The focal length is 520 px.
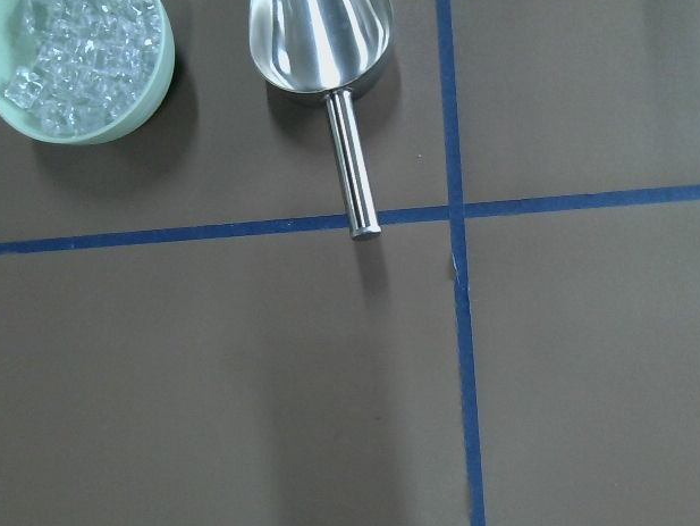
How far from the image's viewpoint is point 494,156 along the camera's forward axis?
35.8 centimetres

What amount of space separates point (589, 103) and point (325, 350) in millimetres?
246

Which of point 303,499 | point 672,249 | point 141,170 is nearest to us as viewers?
point 672,249

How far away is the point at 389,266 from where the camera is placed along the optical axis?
365 mm

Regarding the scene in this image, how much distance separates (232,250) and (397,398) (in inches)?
6.20

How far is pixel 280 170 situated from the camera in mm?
379

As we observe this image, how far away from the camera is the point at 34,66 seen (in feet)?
1.222

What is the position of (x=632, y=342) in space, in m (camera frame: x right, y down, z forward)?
(0.184, 0.052, 0.340)

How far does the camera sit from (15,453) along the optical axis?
1.305 ft

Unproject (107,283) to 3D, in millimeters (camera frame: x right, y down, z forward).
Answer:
(-182, 15, 394)

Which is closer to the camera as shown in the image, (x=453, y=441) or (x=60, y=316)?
(x=453, y=441)

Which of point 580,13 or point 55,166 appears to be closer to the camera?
point 580,13

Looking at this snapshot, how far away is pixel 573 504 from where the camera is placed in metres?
0.340

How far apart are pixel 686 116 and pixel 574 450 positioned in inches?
9.09

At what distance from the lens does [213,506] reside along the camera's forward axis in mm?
374

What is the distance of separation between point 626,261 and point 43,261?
1.378ft

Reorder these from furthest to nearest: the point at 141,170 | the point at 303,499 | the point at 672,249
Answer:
the point at 141,170, the point at 303,499, the point at 672,249

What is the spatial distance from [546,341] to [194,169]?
0.276 meters

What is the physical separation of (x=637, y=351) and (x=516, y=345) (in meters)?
0.076

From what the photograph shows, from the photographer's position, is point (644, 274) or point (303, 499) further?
point (303, 499)

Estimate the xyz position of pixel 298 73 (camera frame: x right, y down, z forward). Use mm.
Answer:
(-34, -127, 353)

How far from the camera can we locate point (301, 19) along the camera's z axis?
0.358 metres

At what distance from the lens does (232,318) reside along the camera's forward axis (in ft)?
1.243
